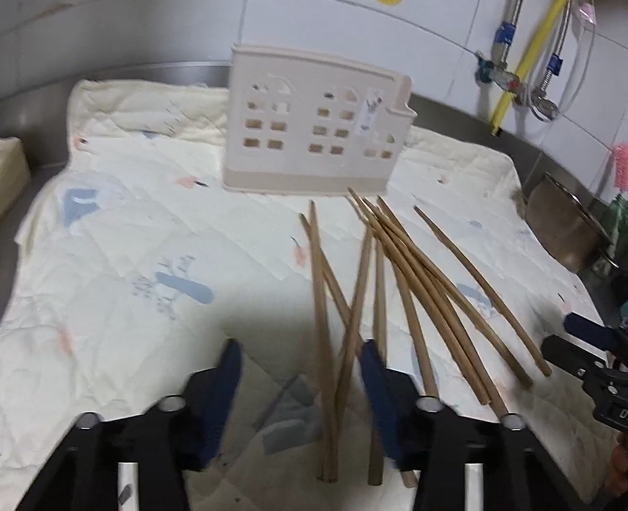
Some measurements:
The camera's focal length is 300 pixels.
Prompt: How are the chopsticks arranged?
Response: Scattered loosely on the mat

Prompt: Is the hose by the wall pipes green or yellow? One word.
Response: Yellow

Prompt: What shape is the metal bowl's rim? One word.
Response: Round

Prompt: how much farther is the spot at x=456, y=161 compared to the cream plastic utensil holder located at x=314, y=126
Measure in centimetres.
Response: 19 centimeters

